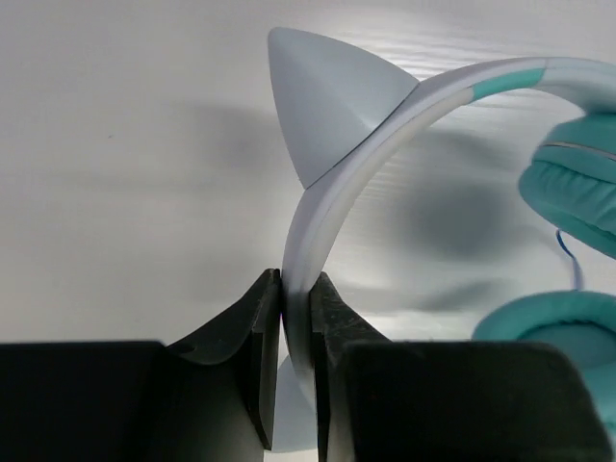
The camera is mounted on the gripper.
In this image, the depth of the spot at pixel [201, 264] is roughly 23.0cm.
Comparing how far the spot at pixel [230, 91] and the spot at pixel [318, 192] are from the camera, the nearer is the spot at pixel [318, 192].
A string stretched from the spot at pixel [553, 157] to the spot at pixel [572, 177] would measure 1.1cm.
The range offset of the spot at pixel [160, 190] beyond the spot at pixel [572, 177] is 8.6cm.
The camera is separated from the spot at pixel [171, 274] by 22.9cm.
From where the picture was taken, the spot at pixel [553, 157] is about 13.7cm away.
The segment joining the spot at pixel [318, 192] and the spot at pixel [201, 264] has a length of 13.1cm.
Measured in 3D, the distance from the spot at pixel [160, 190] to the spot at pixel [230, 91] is 6.9cm.
